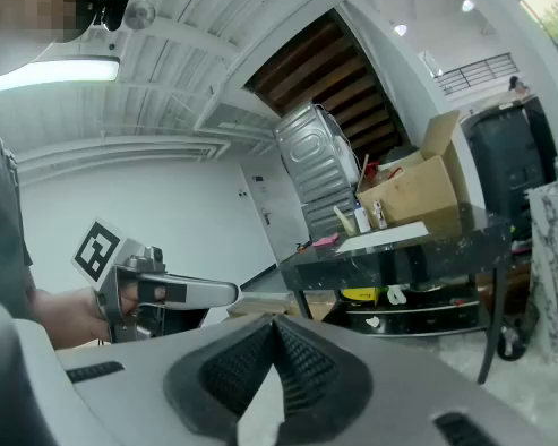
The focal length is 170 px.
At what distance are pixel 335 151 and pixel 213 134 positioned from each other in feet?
6.481

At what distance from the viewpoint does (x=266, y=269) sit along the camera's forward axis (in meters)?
2.925

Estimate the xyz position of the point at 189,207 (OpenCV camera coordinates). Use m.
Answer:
(-1.261, -0.226, 2.242)

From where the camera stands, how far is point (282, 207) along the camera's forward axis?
12.222 ft

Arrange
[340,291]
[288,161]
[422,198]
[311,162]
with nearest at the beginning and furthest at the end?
1. [422,198]
2. [340,291]
3. [311,162]
4. [288,161]

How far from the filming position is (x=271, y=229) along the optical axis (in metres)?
3.286

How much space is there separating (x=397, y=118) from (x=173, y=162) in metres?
3.389

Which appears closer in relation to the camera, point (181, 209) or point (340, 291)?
point (340, 291)

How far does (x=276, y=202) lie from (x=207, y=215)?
1.622 m

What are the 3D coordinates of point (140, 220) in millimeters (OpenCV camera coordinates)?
(-1677, -53, 1734)

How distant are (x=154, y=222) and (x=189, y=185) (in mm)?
767

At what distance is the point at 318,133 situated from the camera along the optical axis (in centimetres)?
132.0

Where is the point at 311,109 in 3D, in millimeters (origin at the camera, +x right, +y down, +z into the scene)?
(279, -959, 1291)

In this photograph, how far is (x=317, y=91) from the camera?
177.8 centimetres

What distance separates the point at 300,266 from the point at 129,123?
2.476 meters

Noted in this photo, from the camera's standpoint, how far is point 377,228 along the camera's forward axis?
95.4 cm

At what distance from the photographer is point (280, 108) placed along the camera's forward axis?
206.1 centimetres

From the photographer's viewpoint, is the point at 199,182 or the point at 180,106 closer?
the point at 180,106

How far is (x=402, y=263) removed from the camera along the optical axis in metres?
0.534

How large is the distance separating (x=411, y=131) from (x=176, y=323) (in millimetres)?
2778

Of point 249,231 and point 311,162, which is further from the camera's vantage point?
point 249,231

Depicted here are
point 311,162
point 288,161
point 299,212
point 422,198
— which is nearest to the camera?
point 422,198

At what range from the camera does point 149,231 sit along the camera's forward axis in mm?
1781
